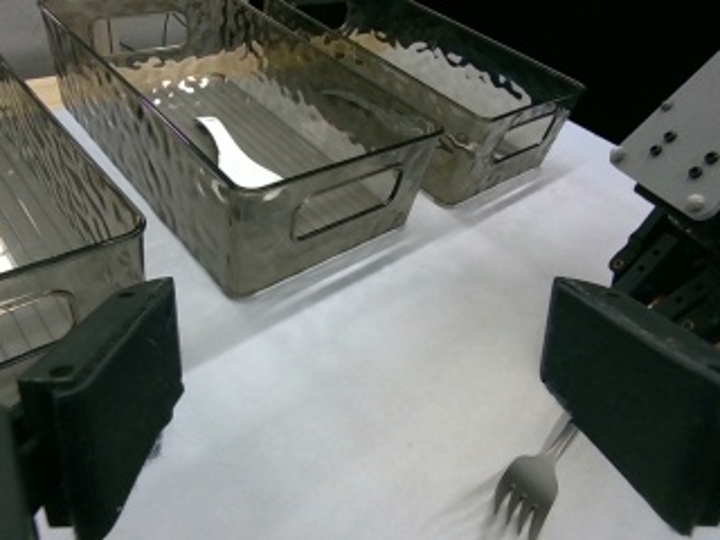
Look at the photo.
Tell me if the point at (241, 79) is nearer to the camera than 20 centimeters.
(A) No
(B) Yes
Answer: A
